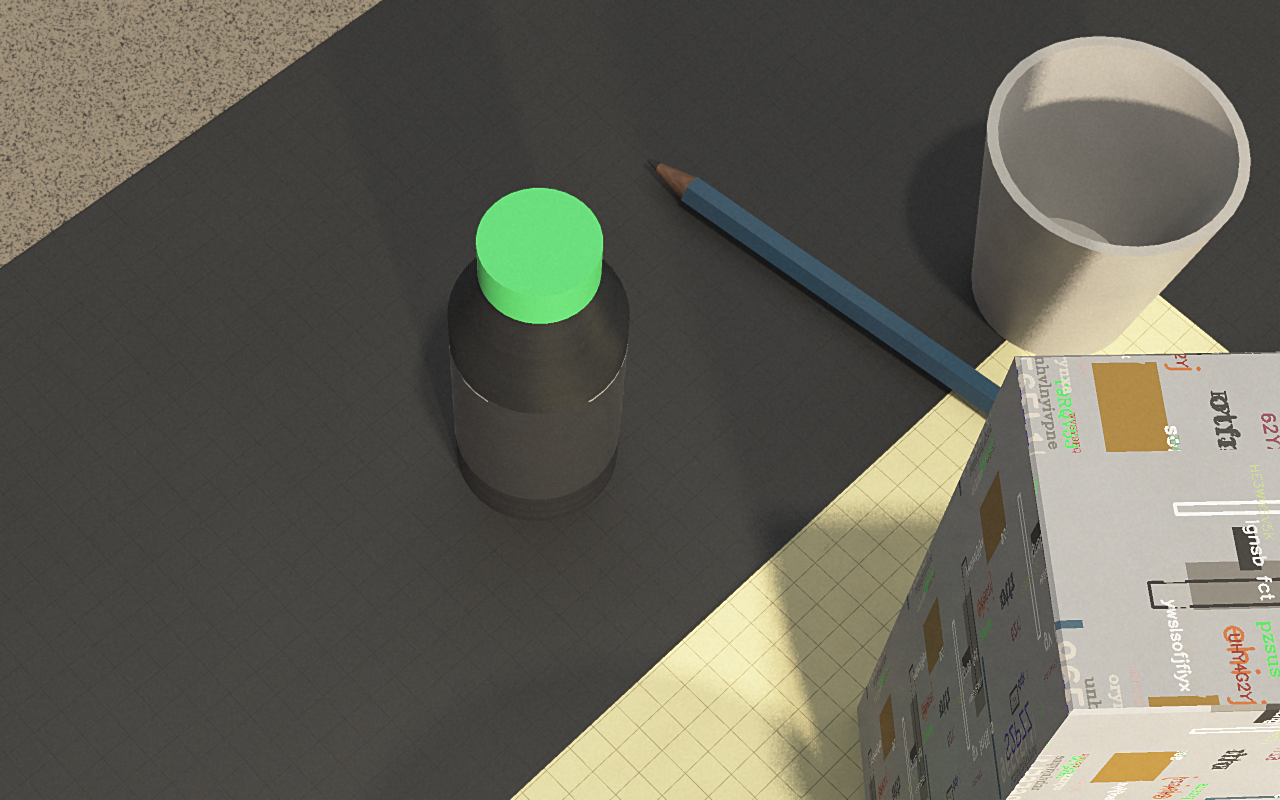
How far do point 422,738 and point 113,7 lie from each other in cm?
108.6

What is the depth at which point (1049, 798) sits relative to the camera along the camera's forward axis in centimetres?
38.0

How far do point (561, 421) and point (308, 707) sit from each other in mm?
105

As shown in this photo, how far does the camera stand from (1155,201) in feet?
1.922

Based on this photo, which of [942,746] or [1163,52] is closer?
[942,746]

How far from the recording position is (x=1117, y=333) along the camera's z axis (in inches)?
23.11

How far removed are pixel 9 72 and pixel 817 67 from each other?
0.979 m

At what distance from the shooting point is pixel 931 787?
44.7 cm

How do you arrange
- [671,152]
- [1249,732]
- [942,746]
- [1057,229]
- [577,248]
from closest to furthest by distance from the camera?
[1249,732], [942,746], [577,248], [1057,229], [671,152]

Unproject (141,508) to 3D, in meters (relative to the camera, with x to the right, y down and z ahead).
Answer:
(-0.138, 0.030, 0.560)

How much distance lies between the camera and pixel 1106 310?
1.839ft

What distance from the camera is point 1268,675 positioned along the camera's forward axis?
0.340m

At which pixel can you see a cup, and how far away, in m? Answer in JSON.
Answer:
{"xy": [1100, 179], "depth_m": 0.597}

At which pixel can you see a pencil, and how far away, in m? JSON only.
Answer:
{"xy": [831, 287], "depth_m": 0.593}

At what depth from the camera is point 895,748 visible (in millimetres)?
488

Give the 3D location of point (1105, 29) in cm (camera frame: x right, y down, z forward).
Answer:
(15.1, -12.0, 65.4)

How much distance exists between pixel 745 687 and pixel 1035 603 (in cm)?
19.8

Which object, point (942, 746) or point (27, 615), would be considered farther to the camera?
point (27, 615)

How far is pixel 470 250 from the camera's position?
1.981 ft
